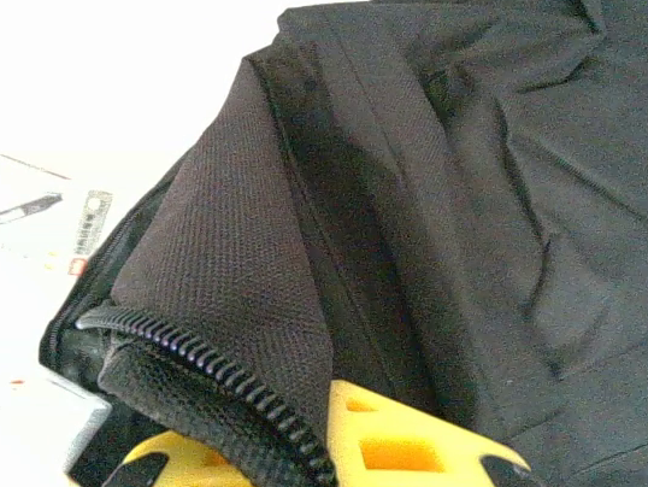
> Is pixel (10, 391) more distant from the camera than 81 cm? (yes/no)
No
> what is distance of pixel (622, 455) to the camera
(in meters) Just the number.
0.260
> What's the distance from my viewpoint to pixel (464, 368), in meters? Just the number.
0.230
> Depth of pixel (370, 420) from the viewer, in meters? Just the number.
0.075
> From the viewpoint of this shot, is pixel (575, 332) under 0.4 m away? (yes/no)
Yes
